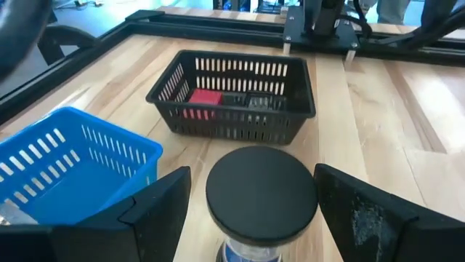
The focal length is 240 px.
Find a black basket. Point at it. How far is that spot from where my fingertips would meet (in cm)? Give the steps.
Where the fingertips would meet: pixel (255, 174), depth ≈ 11.0 cm
Black basket: pixel (291, 119), depth ≈ 21.1 cm
Ahead = object depth − fingertip depth = 21.1 − 11.0 = 10.1 cm
Right of the fingertips ≈ 4.1 cm
Down from the fingertips ≈ -3.1 cm
Straight-line distance = √(ahead² + right² + down²) = √(10.1² + 4.1² + (-3.1)²) = 11.3 cm
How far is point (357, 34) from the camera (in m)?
0.410
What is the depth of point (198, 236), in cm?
18.0
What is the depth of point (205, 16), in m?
0.538
